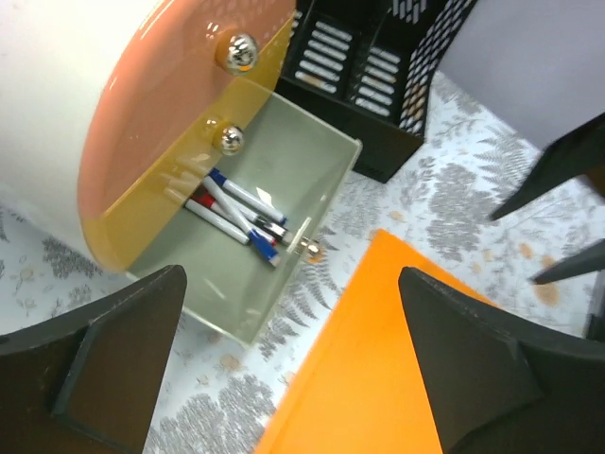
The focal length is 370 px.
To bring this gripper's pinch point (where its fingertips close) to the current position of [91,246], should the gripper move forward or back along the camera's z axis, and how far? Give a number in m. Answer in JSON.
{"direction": "forward", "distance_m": 0.046}

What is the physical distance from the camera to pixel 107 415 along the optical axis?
0.297ft

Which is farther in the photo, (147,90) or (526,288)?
(526,288)

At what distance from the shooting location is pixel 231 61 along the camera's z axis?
19.4cm

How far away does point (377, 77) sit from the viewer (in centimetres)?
54.3

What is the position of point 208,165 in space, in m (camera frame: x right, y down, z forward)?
(-0.065, -0.048, 0.279)

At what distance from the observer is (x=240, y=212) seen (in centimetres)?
35.9

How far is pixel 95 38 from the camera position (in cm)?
14.1

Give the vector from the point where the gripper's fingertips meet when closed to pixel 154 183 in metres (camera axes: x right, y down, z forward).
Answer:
(-0.079, -0.044, 0.061)

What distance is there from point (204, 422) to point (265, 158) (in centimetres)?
24.7

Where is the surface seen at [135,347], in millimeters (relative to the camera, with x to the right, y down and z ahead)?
(-46, 34, 106)

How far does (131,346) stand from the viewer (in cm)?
10.4

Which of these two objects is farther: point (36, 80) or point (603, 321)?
point (603, 321)

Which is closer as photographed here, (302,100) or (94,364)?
(94,364)

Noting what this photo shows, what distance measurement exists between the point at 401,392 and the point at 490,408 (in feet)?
0.99

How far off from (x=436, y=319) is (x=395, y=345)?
0.28 metres

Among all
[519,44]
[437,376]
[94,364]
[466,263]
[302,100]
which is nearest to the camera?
[94,364]

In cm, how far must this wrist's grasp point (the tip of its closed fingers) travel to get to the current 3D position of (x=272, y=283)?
20.8

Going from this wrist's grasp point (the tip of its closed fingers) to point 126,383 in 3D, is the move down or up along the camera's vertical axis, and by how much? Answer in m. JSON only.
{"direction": "down", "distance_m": 0.024}

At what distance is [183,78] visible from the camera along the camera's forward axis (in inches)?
7.03

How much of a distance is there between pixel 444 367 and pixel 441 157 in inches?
18.11

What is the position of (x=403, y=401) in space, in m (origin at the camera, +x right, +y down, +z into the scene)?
(0.103, 0.163, 0.352)

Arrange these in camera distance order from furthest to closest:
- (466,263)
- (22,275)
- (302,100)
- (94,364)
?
(466,263) > (302,100) > (22,275) > (94,364)

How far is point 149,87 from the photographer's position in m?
0.16

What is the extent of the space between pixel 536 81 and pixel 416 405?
510mm

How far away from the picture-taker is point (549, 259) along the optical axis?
492mm

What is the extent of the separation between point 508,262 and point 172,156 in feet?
1.43
